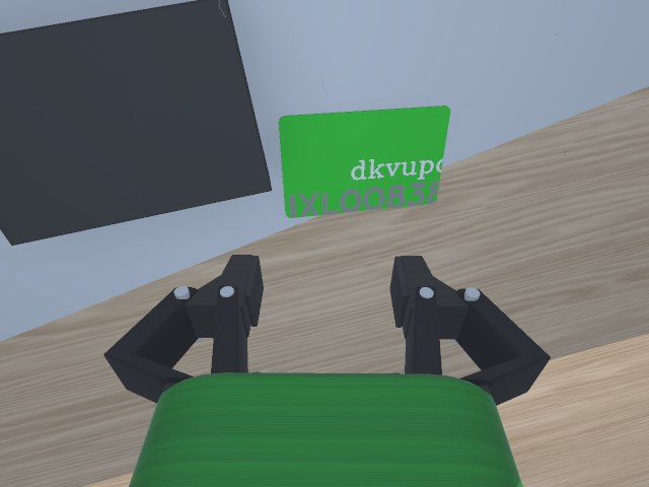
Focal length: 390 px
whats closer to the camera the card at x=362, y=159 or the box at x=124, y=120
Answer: the box
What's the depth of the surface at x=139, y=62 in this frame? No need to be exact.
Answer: about 141 millimetres
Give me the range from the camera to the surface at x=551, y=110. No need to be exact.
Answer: about 206 millimetres
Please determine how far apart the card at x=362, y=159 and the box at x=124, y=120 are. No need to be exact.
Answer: about 109 millimetres
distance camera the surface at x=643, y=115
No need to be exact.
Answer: about 220 millimetres
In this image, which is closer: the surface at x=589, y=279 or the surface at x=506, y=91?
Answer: the surface at x=506, y=91
